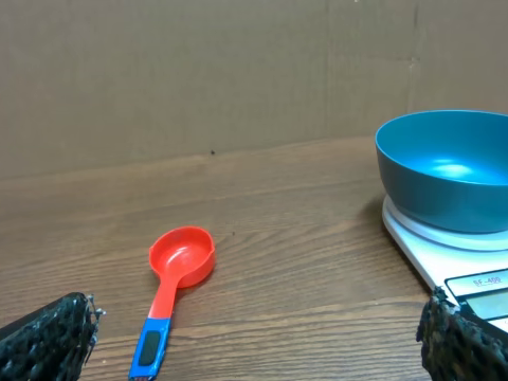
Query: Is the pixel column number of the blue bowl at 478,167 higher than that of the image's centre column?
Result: yes
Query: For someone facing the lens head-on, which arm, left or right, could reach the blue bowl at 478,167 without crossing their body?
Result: left
